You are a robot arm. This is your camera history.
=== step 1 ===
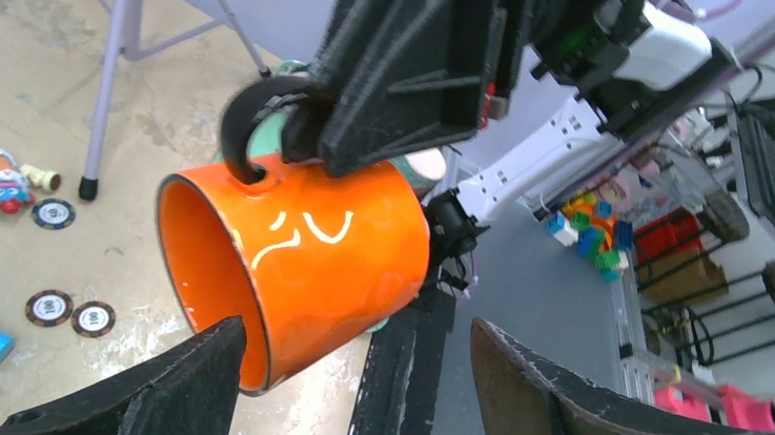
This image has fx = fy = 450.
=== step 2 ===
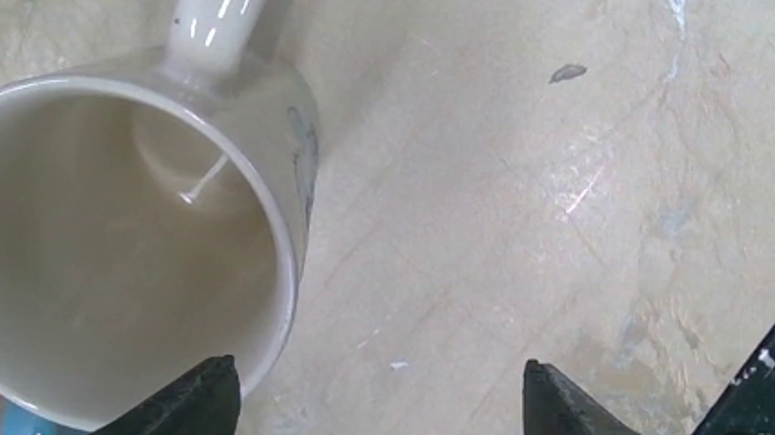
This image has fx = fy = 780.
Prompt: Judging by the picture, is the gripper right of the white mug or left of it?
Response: right

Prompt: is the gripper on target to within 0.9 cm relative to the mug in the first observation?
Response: no

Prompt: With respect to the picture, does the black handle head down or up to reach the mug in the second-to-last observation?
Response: down

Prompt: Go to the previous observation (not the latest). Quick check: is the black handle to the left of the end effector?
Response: yes

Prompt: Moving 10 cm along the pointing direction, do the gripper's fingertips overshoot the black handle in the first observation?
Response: yes

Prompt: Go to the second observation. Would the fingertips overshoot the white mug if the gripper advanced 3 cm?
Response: no

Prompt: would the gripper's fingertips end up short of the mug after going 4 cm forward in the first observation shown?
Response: no

